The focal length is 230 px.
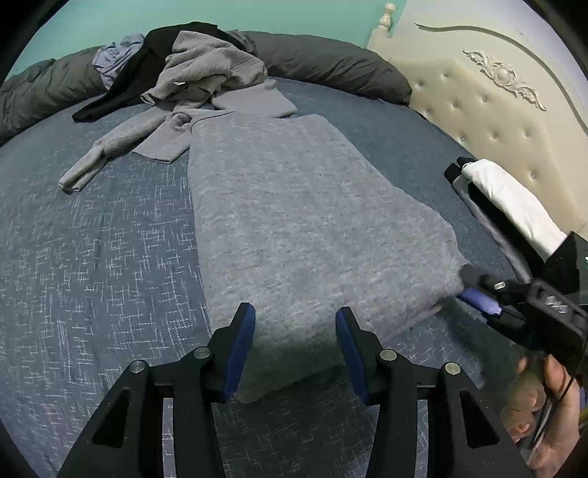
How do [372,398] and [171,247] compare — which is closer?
[372,398]

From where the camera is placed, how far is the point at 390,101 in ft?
2.33

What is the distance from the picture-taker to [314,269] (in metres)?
0.15

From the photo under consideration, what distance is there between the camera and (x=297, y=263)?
0.15 meters

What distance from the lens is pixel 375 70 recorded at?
611 mm

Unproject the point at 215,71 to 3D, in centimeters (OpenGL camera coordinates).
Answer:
(-16.1, 36.5, -33.4)

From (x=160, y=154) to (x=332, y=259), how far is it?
0.806 ft

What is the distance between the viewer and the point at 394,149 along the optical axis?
1.432 ft

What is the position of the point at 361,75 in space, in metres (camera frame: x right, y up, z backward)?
(0.242, 0.632, -0.614)

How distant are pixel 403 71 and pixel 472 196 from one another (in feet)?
2.57

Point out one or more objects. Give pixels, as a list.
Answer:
- bed (92, 257)

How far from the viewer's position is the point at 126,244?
15.2cm

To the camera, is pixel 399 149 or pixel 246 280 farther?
pixel 399 149

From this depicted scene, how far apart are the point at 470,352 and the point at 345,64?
862mm

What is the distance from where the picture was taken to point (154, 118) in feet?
0.88

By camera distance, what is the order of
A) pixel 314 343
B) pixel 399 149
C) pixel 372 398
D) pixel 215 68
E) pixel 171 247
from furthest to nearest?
pixel 399 149, pixel 215 68, pixel 171 247, pixel 314 343, pixel 372 398

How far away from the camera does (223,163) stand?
0.19 meters

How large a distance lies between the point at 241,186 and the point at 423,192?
324 mm
